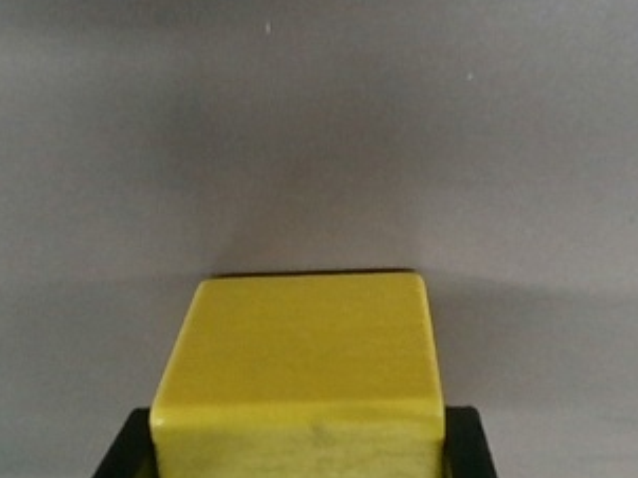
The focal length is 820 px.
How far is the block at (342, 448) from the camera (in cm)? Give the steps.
Real span ~ 4.8 cm
Edges: (156, 468), (444, 438)
Span in the image = sqrt((444 - 156)**2 + (468 - 438)**2) = 290 px
Depth = focal length * real span / span in the image = 820 * 4.8 / 290 = 13.6 cm
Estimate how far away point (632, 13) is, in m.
0.160
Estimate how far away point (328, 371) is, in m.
0.144
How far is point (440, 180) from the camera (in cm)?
17.2
